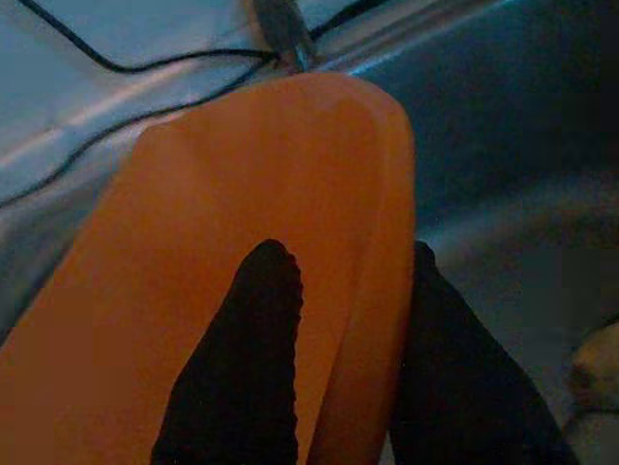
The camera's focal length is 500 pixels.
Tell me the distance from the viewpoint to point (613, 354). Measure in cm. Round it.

31

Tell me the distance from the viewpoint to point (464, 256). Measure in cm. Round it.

40

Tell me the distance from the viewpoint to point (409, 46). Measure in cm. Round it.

34

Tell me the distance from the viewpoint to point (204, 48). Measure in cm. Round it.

39

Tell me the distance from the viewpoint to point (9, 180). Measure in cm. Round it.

41

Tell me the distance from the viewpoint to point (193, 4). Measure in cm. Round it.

37

